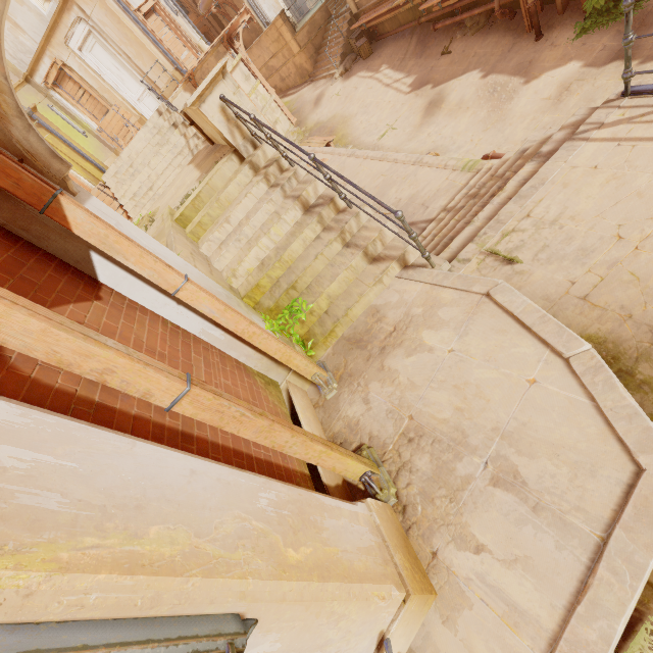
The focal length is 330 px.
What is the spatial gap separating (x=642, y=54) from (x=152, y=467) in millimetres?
12832

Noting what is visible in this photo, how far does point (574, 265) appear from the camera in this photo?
330 centimetres

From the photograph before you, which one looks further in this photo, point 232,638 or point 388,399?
point 388,399

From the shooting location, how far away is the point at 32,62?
14.7m

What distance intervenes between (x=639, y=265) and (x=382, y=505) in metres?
3.16

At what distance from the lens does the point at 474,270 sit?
4039 millimetres

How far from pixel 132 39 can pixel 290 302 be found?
1706 centimetres

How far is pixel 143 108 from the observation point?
16422 millimetres

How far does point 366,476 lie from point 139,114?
2066 cm

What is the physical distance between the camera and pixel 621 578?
1.97 meters

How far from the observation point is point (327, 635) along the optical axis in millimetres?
1836

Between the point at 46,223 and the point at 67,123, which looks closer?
the point at 46,223

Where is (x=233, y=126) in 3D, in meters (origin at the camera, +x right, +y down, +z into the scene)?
(-1.71, -3.68, 6.00)

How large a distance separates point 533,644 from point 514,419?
1.44 meters

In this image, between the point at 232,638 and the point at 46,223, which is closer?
the point at 232,638

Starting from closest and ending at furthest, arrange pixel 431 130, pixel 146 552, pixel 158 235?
1. pixel 146 552
2. pixel 158 235
3. pixel 431 130

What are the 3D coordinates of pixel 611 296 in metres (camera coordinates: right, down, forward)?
(2.58, -0.27, 2.96)

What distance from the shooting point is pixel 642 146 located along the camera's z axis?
350 cm

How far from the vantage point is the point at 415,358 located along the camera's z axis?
371cm

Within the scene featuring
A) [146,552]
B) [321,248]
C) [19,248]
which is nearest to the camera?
[146,552]

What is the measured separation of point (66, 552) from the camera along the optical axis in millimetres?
1029

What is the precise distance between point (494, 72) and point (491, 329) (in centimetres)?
1166

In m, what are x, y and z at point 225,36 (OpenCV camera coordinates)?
(-4.56, -13.18, 14.82)
